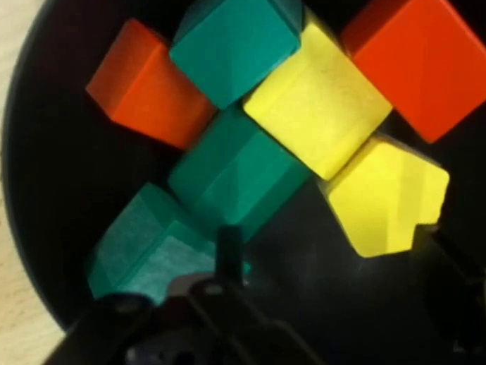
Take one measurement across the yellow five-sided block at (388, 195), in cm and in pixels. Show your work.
True size ≈ 3.8 cm
Opposite edges: (347, 237), (426, 158)
Apparent size = √((426 - 347)² + (237 - 158)²) = 112 px
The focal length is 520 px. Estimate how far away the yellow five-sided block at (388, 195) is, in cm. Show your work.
Distance = focal length × true size / apparent size = 520 × 3.8 / 112 = 17.6 cm
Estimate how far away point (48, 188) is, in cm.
16.6
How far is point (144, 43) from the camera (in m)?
0.163
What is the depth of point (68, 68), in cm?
15.9
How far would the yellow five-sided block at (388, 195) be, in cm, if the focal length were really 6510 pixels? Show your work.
Distance = focal length × true size / apparent size = 6510 × 3.8 / 112 = 220.9 cm
